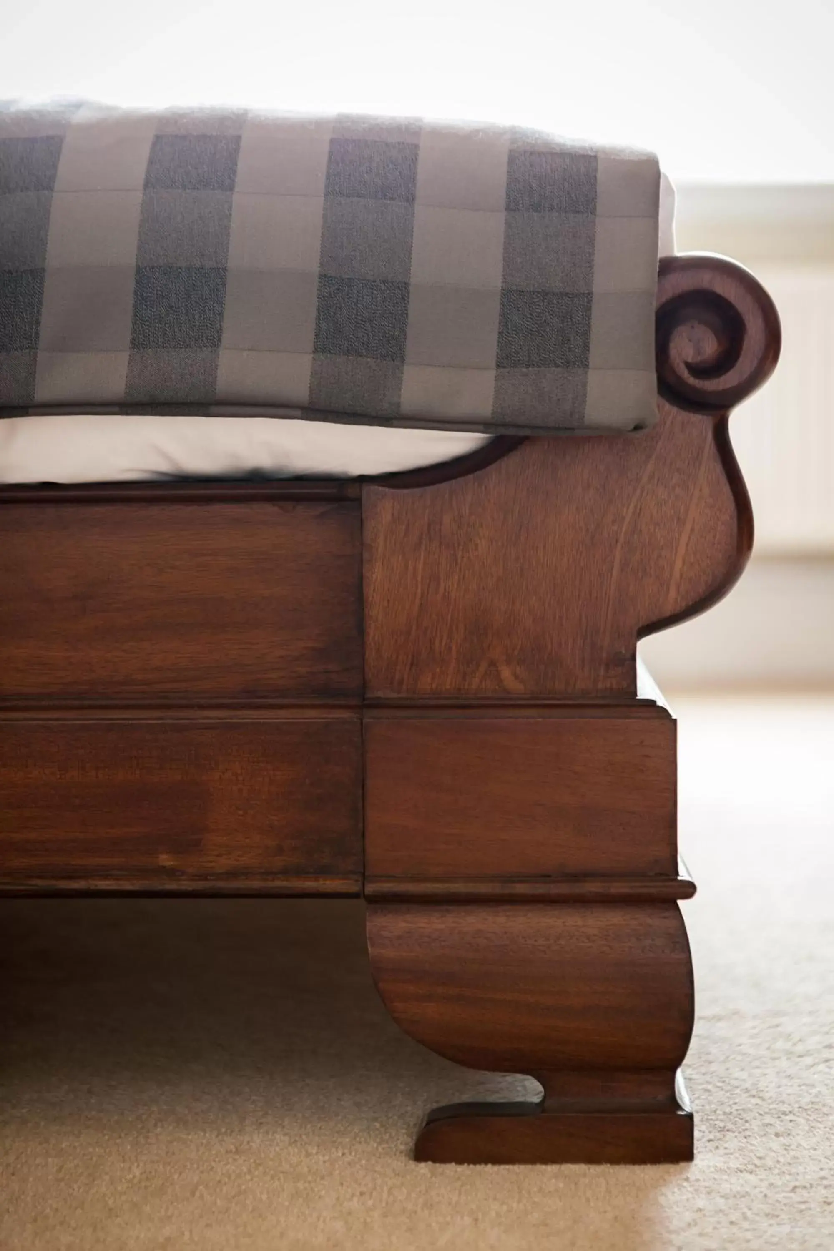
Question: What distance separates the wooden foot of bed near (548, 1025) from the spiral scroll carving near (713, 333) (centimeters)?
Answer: 40.2

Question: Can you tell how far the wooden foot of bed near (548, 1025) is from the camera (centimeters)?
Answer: 107.6

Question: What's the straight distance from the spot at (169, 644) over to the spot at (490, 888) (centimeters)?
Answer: 23.1

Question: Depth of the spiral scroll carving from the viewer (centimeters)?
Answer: 105.1

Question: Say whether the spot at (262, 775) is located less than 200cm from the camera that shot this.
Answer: yes

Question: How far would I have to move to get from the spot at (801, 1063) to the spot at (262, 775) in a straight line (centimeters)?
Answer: 40.4

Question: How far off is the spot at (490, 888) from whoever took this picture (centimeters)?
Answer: 107.2

